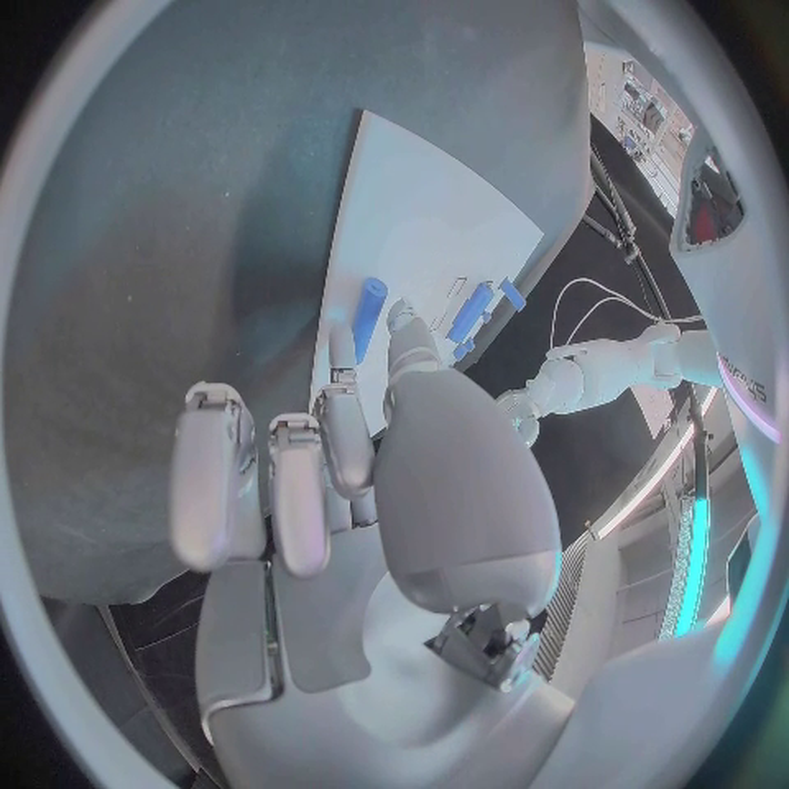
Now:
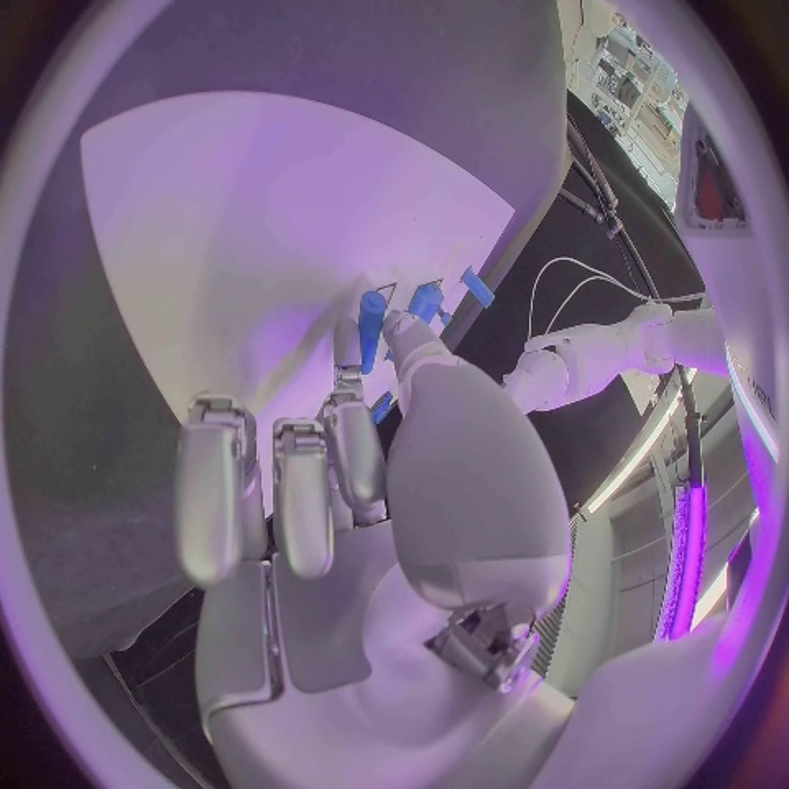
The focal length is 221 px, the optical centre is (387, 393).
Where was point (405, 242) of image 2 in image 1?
[474, 250]
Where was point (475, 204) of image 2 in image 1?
[517, 228]
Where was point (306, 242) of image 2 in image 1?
[433, 238]
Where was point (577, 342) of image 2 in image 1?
[594, 355]
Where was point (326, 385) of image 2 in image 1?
hidden
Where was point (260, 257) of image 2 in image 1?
[412, 239]
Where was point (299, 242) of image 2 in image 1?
[430, 237]
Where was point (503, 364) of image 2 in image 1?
[528, 369]
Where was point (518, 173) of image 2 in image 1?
[549, 204]
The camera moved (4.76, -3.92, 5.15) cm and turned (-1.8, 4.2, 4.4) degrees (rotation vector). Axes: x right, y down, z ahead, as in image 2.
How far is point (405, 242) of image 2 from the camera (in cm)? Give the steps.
Same point in image 1: (474, 250)
Lens distortion: too large to triangulate
Estimated depth ≈ 12.9 cm
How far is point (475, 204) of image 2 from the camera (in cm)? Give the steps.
Same point in image 1: (517, 228)
Lens distortion: too large to triangulate
Estimated depth ≈ 16.0 cm
